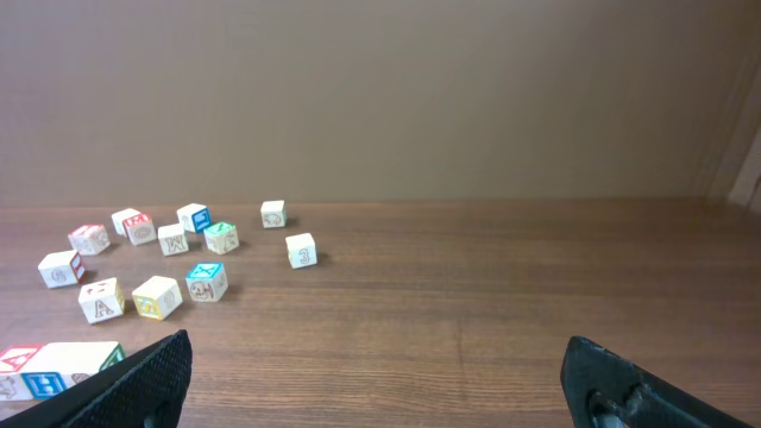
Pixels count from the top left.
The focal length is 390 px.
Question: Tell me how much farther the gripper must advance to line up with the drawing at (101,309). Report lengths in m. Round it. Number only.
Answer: 0.23

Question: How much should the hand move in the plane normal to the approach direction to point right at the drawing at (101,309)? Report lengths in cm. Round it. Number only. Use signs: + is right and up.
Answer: (-27, -17)

